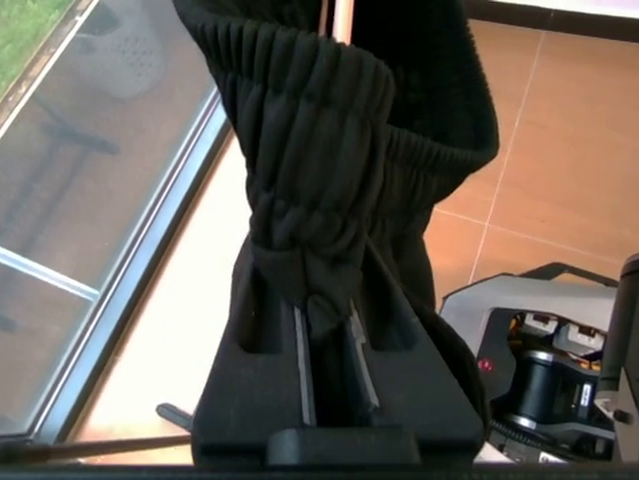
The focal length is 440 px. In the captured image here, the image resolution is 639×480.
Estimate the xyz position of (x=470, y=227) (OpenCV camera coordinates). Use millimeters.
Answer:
(470, -40, 1402)

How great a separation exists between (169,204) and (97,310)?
0.41m

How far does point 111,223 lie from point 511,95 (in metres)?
1.45

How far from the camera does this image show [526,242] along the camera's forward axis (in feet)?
4.50

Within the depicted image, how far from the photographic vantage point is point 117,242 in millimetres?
1385

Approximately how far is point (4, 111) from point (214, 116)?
75.8 centimetres

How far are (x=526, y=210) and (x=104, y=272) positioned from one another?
4.449 ft

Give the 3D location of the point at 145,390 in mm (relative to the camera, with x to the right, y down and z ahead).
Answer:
(-513, 444, 1235)

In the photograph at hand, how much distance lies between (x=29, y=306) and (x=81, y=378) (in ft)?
0.88

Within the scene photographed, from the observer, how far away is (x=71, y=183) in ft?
3.74

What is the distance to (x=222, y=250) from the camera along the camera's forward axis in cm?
140.6

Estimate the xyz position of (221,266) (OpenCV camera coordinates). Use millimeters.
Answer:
(-317, 83, 1385)

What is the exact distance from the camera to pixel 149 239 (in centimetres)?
140.5

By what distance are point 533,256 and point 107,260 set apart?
1.33 m

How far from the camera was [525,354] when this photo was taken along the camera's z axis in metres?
1.06

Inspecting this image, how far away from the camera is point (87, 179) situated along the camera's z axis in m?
1.19

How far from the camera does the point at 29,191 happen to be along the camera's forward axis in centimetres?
102.0

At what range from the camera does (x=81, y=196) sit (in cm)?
119.6

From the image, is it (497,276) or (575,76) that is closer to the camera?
(497,276)

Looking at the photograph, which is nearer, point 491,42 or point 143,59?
point 143,59
